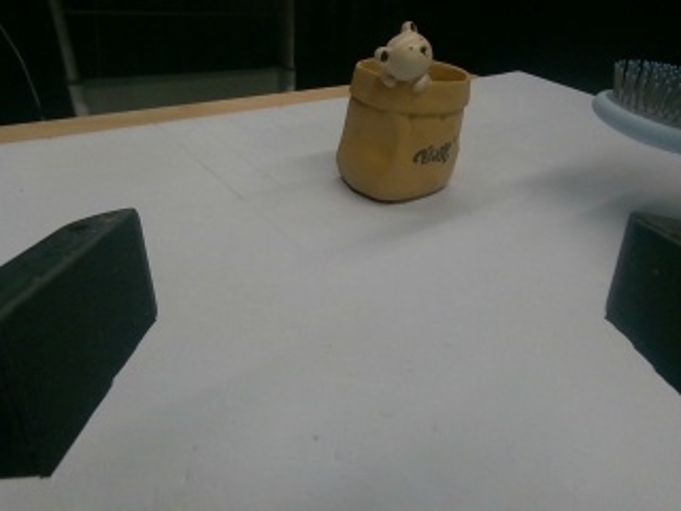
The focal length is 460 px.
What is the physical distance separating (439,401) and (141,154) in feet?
0.920

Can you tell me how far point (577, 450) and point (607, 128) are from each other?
0.430 meters

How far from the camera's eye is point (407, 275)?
24.1cm

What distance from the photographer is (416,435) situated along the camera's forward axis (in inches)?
6.43

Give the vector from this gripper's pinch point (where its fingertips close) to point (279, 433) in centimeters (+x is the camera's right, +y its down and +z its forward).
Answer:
(-3.0, 6.6, 5.3)

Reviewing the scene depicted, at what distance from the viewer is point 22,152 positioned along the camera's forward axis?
0.330 metres

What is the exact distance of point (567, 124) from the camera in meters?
0.481

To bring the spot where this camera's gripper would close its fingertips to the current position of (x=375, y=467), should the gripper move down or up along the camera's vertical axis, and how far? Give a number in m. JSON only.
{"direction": "down", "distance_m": 0.075}

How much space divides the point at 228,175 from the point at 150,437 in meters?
0.204

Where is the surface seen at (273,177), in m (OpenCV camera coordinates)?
(-0.047, -0.054, 0.326)

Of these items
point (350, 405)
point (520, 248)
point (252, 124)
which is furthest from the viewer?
point (252, 124)

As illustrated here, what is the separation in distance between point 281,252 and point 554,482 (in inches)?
6.43

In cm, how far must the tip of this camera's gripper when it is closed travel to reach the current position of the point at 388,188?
19.4

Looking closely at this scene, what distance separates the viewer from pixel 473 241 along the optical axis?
0.897 ft

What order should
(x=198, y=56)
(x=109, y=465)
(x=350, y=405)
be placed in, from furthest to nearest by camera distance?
(x=198, y=56), (x=350, y=405), (x=109, y=465)

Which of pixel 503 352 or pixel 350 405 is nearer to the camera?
pixel 350 405

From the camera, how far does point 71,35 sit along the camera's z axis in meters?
1.414

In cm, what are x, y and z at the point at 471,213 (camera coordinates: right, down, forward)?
(8.7, -2.8, 30.3)

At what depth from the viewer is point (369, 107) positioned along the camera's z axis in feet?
0.924

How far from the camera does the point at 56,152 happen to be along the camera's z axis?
13.17 inches

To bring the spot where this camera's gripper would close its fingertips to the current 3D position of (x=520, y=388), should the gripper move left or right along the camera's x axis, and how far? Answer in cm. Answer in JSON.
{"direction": "right", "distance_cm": 6.4}

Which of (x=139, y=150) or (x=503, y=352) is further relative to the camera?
(x=139, y=150)

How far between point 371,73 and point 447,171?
0.086m

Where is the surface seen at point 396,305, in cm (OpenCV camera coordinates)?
(2.7, 2.4, 22.1)

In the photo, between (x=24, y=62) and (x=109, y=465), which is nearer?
(x=109, y=465)

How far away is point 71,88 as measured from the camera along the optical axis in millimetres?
1429

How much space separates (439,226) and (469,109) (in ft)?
0.872
